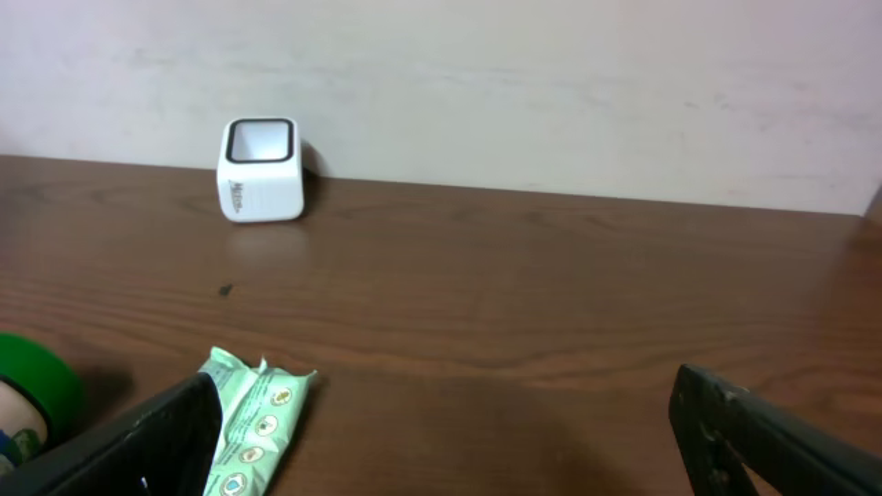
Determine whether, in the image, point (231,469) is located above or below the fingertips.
Below.
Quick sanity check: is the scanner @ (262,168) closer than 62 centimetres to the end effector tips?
Yes.
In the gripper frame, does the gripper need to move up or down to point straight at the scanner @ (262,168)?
Down.
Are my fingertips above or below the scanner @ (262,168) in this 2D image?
Below.
